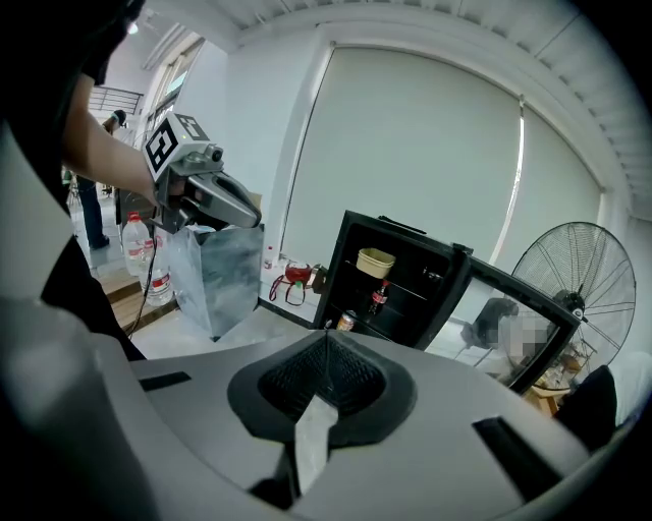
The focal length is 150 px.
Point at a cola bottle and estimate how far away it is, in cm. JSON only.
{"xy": [379, 297], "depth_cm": 61.5}
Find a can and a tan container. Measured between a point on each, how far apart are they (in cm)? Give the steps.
Can: at (346, 322), depth ≈ 64.3 cm
Tan container: at (375, 263), depth ≈ 48.4 cm
Difference across the image ≈ 27.6 cm
Depth difference = 64.3 − 48.4 = 15.9 cm
Total distance = √(difference across the image² + depth difference²) = √(27.6² + 15.9²) = 31.9 cm
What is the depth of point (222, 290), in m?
0.89
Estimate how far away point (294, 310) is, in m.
1.27
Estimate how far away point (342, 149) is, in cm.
108.0
